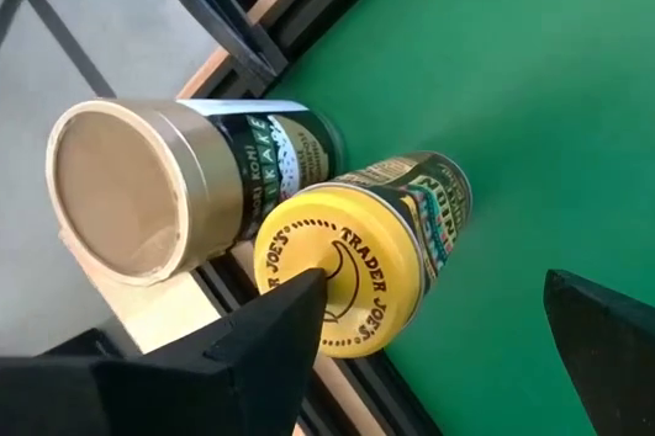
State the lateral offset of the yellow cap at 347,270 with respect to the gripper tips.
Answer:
2.0 cm to the left or so.
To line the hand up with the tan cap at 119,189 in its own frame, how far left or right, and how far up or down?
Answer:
The sideways and vertical offset from the gripper's axis to the tan cap at 119,189 is 8.7 cm to the left and 2.4 cm up.
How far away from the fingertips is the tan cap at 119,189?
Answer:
The fingertips are 9.1 cm from the tan cap at 119,189.
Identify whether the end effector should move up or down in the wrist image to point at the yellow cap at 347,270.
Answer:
Move the hand up.
